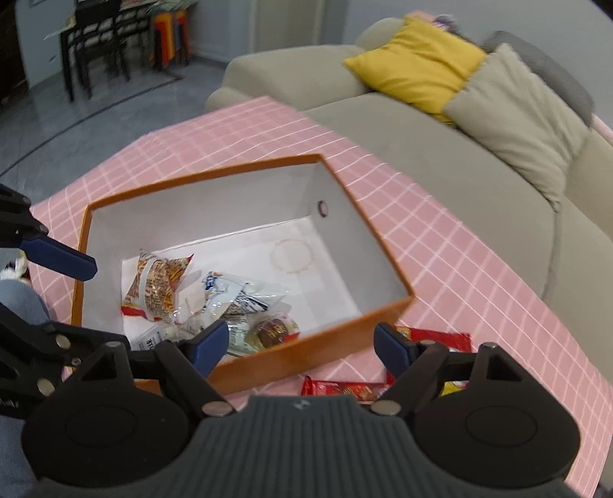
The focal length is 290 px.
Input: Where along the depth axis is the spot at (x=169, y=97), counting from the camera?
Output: 154.6 cm
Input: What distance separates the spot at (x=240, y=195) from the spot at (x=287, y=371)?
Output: 21.4 cm
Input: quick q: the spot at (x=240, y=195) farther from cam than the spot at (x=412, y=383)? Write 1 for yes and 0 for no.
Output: 1
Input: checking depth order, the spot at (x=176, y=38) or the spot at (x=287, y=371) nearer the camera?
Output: the spot at (x=287, y=371)
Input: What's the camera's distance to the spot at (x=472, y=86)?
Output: 62.6 cm
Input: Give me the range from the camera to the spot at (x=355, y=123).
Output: 65.3 cm
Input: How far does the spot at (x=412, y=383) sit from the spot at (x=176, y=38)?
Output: 271.3 cm
